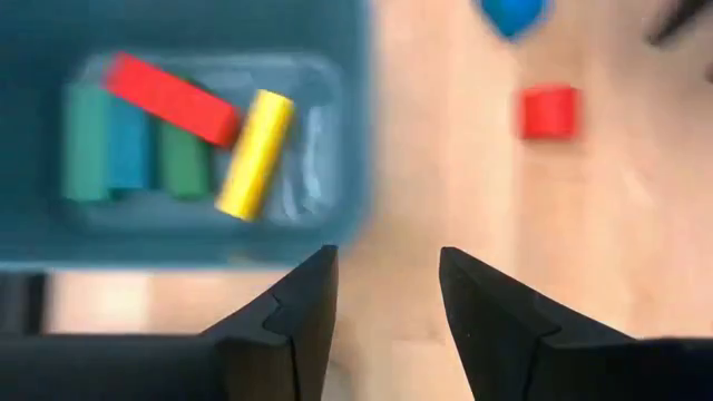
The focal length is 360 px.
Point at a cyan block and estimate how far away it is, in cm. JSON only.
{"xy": [129, 135], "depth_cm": 22.0}
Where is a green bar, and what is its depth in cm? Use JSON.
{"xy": [85, 185], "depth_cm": 22.1}
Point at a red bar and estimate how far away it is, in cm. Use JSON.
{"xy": [147, 87], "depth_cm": 20.7}
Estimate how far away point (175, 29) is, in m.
0.214
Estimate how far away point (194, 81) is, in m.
0.225
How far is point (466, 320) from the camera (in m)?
0.089
